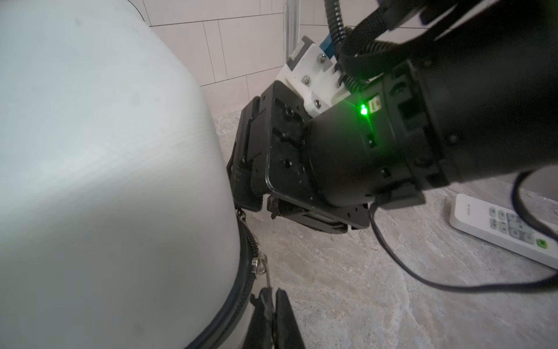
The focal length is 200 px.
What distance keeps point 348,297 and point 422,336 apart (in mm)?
64

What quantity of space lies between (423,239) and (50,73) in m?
0.32

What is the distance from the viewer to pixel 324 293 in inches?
7.89

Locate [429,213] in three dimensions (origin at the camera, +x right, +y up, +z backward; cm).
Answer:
(21.8, -3.8, -26.7)

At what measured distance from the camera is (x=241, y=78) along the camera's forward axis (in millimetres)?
585

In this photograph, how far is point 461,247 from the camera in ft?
0.76

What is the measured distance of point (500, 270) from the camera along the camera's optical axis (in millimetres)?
210

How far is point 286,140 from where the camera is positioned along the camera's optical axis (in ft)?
0.35

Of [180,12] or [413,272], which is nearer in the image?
[413,272]

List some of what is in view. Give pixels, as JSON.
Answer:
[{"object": "shell", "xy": [106, 181]}, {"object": "white remote control", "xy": [506, 226]}]

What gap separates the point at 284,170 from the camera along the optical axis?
9.9 centimetres

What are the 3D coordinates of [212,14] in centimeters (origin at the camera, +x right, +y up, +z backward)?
(-13.7, 37.7, -46.2)

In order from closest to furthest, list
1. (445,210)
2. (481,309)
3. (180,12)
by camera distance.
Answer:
(481,309) → (445,210) → (180,12)

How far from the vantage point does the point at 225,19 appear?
48.2cm

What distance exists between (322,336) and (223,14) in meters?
0.62

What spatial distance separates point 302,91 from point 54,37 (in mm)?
110

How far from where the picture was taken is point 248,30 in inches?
20.74

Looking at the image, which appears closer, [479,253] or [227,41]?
[479,253]
